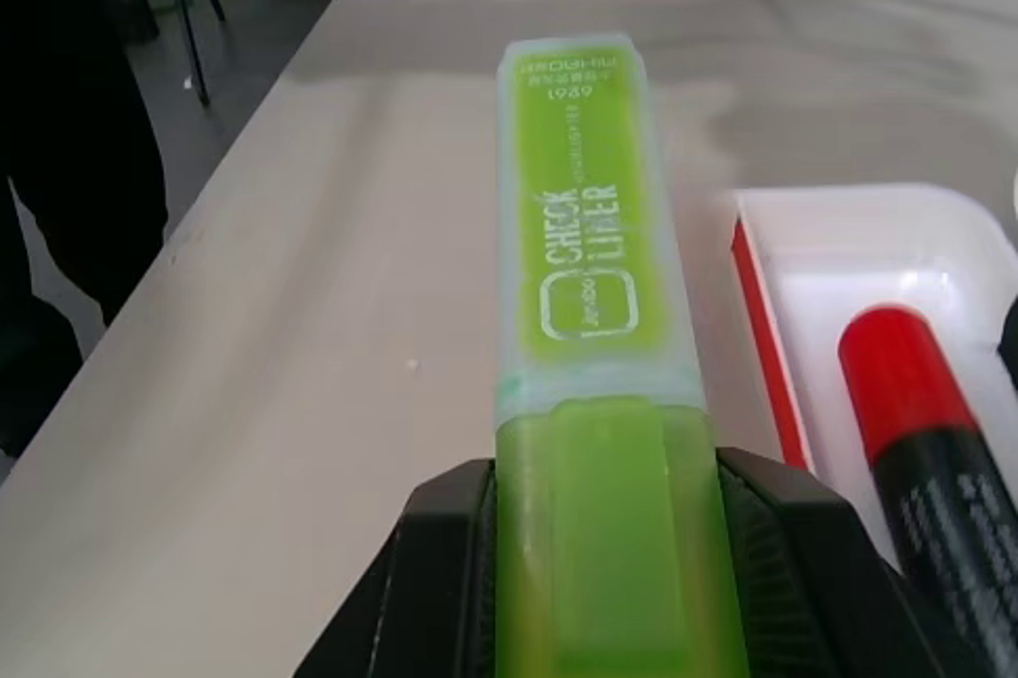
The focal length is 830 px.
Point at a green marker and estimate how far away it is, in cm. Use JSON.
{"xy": [620, 639], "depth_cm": 7.9}
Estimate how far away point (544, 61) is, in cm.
13.8
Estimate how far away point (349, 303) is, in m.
0.187
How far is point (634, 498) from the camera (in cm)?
8.7
